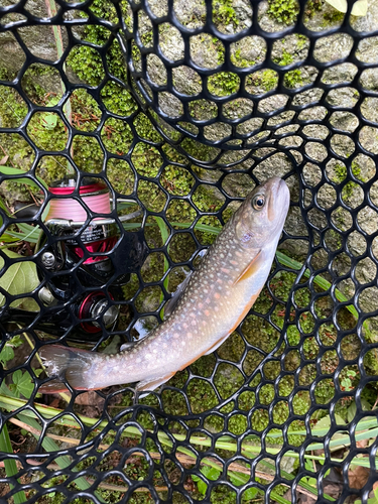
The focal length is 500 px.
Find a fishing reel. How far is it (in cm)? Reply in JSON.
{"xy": [83, 262], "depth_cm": 33.4}
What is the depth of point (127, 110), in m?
0.34
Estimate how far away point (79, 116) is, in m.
0.36
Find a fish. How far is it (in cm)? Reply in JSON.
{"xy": [189, 306], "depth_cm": 32.3}
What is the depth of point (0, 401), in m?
0.34
